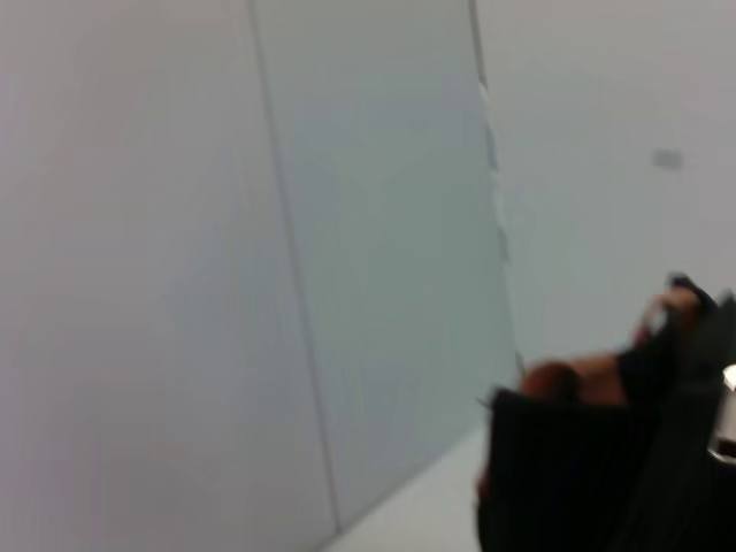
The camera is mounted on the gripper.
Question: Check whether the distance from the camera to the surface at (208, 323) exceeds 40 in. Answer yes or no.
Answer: no

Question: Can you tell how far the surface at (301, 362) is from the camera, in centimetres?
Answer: about 60.4 cm

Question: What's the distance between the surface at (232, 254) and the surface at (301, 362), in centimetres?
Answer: about 11.9 cm

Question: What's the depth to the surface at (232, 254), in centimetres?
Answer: about 54.5 cm

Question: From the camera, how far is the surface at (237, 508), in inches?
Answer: about 21.5 in

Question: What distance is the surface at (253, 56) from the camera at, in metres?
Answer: about 0.572 m

